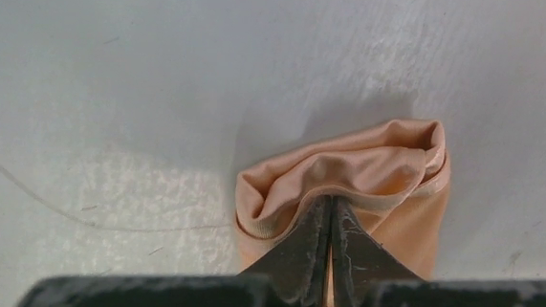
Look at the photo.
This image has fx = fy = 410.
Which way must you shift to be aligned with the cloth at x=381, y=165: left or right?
Right.
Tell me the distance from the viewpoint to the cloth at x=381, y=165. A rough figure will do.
14 cm.
